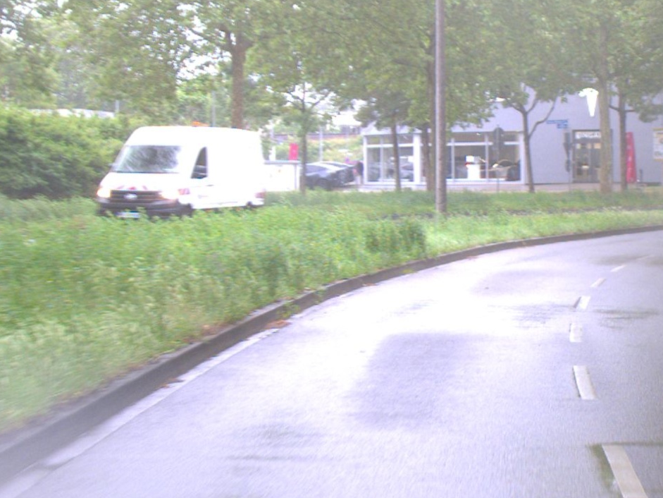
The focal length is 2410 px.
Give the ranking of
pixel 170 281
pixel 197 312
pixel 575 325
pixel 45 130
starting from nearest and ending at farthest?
1. pixel 197 312
2. pixel 170 281
3. pixel 575 325
4. pixel 45 130

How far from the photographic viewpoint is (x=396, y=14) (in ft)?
232

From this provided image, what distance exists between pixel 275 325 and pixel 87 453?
32.0ft

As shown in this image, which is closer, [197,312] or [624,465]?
[624,465]

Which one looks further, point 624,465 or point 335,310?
point 335,310

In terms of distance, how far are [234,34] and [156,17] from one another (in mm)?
2179

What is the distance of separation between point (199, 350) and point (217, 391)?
2.02 m

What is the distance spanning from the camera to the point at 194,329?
761 inches

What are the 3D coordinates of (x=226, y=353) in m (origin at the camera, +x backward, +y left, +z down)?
(-19.52, 0.85, 0.84)

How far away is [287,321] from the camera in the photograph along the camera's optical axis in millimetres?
23517

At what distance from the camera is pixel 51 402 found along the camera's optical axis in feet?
42.9

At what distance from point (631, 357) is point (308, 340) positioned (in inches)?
115

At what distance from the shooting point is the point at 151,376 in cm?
1611

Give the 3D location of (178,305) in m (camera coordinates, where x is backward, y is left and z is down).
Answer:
(-19.17, 1.21, 0.44)

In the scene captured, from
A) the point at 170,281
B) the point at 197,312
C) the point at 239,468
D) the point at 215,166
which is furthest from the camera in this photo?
the point at 215,166

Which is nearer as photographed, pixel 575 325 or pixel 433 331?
pixel 433 331

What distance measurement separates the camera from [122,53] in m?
70.4

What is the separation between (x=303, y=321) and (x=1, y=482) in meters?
12.8

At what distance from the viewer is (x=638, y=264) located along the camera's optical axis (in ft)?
127

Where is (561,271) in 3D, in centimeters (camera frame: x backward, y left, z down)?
(-3555, -339, 33)

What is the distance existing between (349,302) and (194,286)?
17.2 ft

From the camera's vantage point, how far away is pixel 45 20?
56.6 metres

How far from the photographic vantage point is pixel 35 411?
1278cm
